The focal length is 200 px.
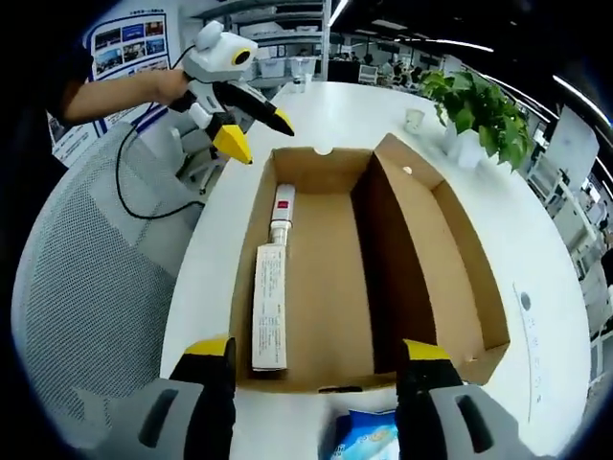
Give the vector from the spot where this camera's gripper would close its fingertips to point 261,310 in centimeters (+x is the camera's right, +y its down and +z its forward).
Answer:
(-5.7, -0.2, 3.2)

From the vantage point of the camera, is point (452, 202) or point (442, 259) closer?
point (442, 259)

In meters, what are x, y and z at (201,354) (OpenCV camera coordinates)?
(-0.056, 0.053, 0.079)

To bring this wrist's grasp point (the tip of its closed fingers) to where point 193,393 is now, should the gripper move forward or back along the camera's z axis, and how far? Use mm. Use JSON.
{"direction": "back", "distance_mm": 77}

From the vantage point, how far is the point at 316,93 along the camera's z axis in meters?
0.836

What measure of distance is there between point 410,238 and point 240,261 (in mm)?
154

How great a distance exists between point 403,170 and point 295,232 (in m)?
0.205

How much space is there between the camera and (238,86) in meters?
0.196

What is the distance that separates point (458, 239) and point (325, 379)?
27.5 centimetres

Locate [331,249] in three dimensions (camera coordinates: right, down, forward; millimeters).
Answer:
(22, 5, 270)

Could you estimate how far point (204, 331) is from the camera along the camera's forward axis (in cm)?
20.2

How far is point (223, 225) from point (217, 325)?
0.157 meters

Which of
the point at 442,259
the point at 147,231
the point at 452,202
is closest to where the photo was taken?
the point at 442,259

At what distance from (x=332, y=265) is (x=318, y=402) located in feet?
0.540

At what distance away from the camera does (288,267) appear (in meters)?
0.252

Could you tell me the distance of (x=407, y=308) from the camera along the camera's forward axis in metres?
0.168

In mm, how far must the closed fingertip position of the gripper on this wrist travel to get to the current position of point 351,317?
97

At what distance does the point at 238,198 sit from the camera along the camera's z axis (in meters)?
0.332

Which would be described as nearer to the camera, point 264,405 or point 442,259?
point 264,405

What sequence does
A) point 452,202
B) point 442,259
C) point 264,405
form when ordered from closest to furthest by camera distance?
point 264,405 → point 442,259 → point 452,202

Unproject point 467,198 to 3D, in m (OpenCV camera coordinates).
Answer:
(0.356, -0.111, 0.367)

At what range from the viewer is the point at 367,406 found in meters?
0.160

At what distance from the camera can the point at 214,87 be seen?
0.157m

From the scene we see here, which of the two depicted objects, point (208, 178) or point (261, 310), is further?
point (208, 178)

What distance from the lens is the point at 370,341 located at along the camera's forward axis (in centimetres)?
20.0

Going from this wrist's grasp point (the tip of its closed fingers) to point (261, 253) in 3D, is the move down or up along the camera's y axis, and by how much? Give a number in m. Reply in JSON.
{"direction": "up", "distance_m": 0.048}

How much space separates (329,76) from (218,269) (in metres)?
2.683
